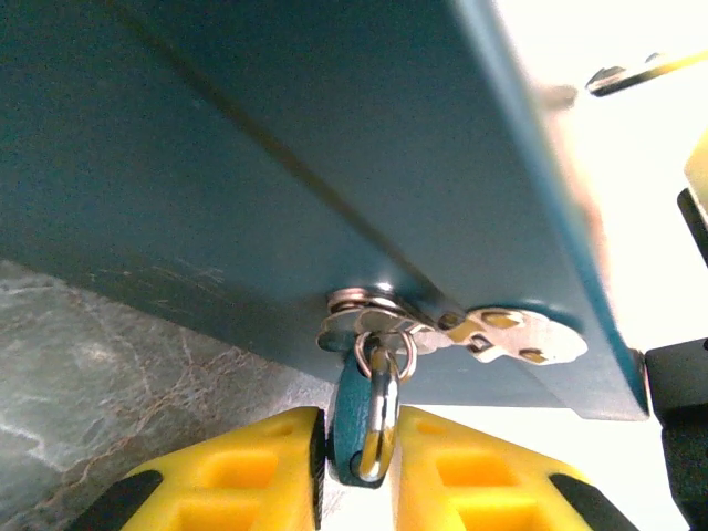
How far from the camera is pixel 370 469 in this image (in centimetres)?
7.2

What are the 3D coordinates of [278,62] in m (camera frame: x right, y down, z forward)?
(-0.006, -0.016, 0.035)

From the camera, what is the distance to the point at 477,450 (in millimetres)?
71

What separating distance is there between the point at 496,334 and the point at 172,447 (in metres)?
0.063

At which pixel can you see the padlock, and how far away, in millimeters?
[351, 425], 77 millimeters

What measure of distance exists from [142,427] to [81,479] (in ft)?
0.039

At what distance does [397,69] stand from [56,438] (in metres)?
0.073

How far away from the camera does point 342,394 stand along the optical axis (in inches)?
3.19

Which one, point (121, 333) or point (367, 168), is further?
point (121, 333)

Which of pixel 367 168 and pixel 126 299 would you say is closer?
pixel 367 168

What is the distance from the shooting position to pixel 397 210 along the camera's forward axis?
0.163ft

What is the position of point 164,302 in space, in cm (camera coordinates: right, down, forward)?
(-3.3, 0.6, 7.7)

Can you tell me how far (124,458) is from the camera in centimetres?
7.5

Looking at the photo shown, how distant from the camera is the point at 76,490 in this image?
0.223 ft

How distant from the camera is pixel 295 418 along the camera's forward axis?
3.29 inches

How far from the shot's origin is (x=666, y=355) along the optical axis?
11.5 cm

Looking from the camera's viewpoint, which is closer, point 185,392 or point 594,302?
point 594,302
